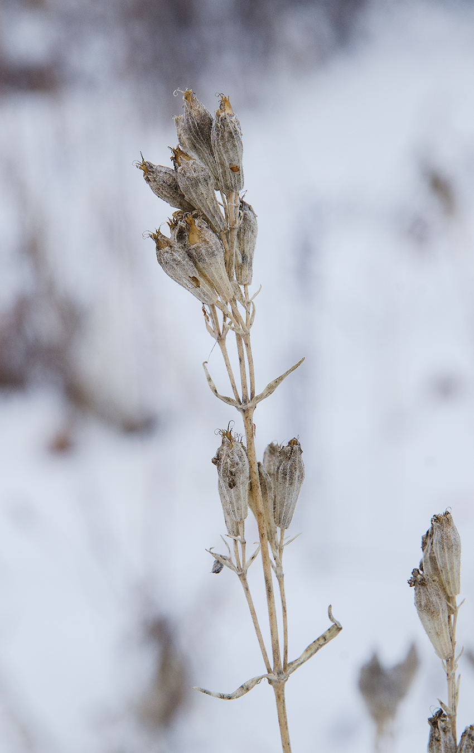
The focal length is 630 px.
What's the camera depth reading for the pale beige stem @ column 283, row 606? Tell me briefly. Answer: Approximately 10.6 centimeters.
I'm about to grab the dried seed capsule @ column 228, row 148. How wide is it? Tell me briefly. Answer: Looks like 0.5 centimeters.
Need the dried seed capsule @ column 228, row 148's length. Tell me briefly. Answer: I'd say 1.5 centimeters.
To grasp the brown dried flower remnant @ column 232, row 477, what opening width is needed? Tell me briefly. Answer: 0.5 centimeters or so.
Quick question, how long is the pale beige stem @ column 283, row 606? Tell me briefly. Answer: It measures roughly 2.4 centimeters.
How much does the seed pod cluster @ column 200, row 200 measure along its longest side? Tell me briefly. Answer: 3.4 centimeters.
